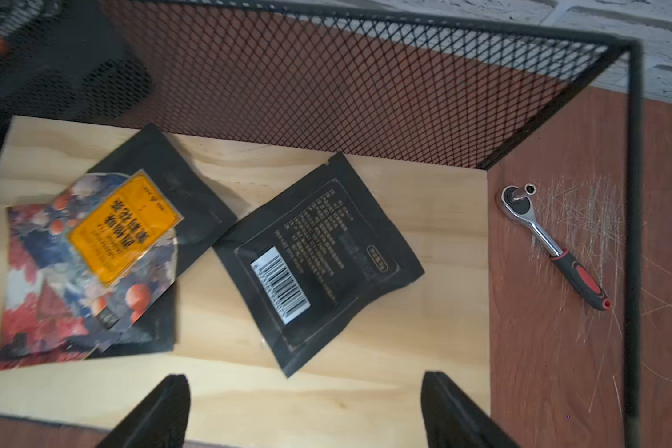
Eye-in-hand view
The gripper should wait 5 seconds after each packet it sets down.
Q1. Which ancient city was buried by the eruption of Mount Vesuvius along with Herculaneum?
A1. Pompeii was buried along with Herculaneum in AD 79.

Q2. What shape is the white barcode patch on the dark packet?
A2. A rectangle

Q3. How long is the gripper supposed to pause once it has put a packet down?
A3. It should pause for 5 seconds.

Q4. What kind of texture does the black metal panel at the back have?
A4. Mesh

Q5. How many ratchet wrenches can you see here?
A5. There is one ratchet wrench.

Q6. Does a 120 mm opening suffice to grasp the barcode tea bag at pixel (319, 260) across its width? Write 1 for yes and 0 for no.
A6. 1

